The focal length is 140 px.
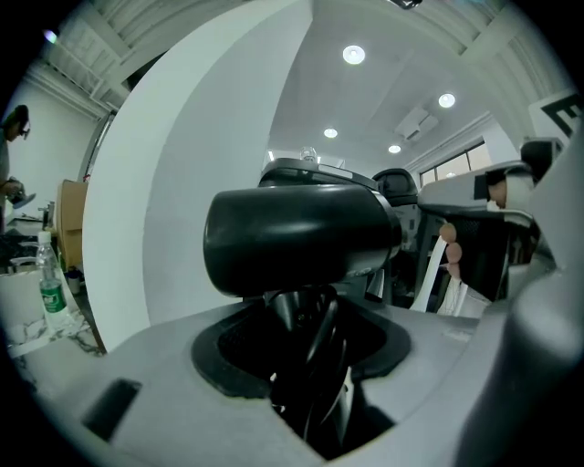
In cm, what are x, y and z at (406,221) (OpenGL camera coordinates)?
(57.2, 5.7, -59.6)

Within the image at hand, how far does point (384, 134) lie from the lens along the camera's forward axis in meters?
4.42

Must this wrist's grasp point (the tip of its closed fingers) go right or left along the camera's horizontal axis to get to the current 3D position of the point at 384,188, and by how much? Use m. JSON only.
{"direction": "right", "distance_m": 0.503}

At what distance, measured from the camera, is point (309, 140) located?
551.4cm

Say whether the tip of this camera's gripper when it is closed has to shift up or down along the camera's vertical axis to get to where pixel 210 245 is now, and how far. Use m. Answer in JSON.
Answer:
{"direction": "up", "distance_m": 0.045}

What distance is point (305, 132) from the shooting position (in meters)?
5.10

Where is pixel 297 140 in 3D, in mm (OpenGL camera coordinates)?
(82, 4165, -5599)

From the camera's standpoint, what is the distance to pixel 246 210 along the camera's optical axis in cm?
8.1

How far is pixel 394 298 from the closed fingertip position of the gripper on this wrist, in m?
0.77

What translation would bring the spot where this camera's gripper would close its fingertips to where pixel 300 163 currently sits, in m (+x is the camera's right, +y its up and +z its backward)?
(0.011, 0.298, -0.351)

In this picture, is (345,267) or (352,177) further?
(352,177)

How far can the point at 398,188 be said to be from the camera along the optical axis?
25.27 inches

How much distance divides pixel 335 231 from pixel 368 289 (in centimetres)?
81.8

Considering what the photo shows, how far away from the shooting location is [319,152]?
6.15 m

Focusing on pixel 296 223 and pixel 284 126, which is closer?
pixel 296 223

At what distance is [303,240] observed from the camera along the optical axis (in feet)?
0.27

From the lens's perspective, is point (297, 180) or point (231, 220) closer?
point (231, 220)

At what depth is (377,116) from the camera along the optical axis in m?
3.77

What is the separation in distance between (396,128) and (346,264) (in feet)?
22.77

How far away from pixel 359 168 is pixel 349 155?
0.78 metres

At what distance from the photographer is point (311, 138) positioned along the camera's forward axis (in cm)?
534.4

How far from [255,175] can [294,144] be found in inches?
267.04

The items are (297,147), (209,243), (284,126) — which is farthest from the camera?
(297,147)

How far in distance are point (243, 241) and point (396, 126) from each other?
691.3 centimetres

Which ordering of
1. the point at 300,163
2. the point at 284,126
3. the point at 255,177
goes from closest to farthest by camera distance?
the point at 255,177 → the point at 300,163 → the point at 284,126

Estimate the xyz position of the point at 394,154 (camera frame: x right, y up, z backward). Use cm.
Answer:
(468.8, 367.6, -516.6)

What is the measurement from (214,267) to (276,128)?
6.70 metres
